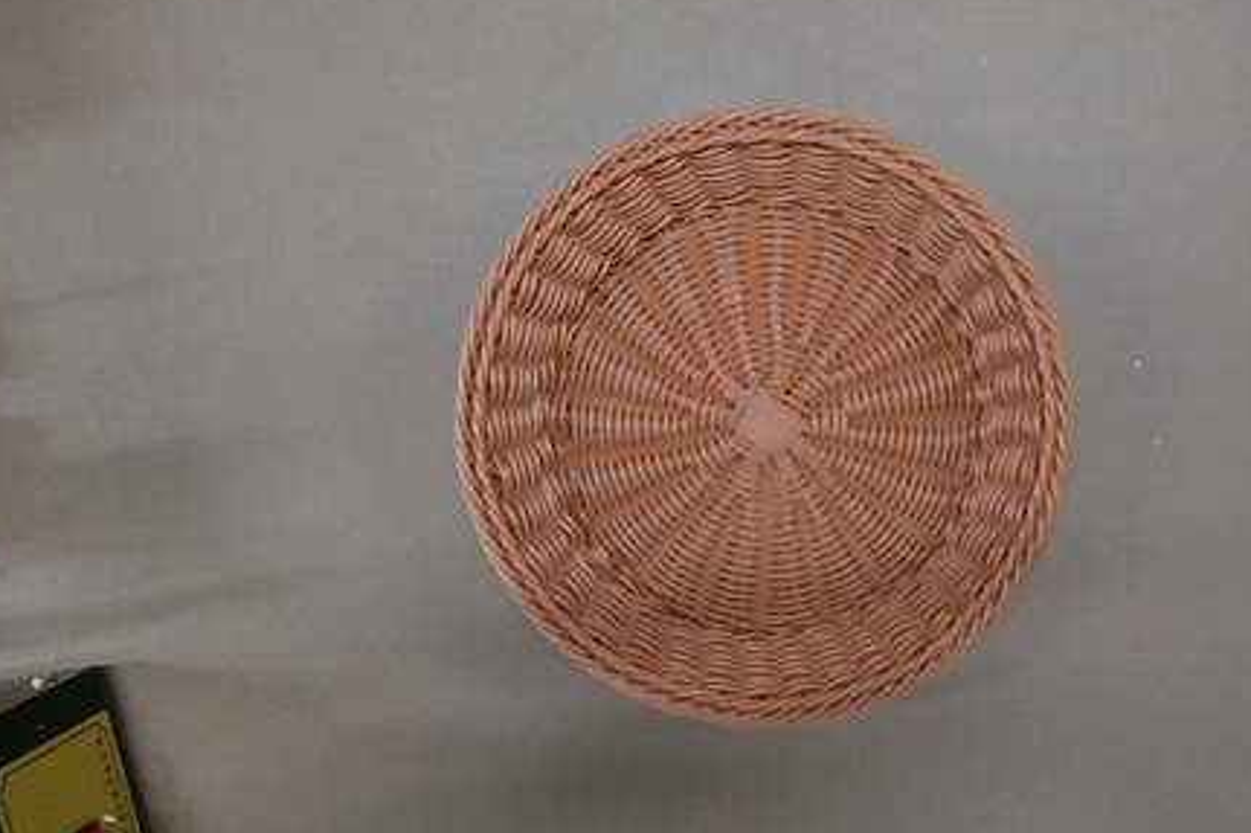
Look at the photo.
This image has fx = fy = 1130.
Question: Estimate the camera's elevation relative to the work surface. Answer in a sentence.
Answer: The lens's height over the work surface is 59.0 centimeters.

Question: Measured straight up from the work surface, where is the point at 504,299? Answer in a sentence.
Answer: The point at 504,299 is 5.4 centimeters above the work surface.

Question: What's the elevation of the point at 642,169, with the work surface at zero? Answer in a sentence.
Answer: The point at 642,169 is 4.8 centimeters above the work surface.

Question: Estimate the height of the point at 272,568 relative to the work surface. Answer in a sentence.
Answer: The point at 272,568 is 0.0 centimeters above the work surface.

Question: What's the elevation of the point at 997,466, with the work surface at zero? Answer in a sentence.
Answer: The point at 997,466 is 3.2 centimeters above the work surface.

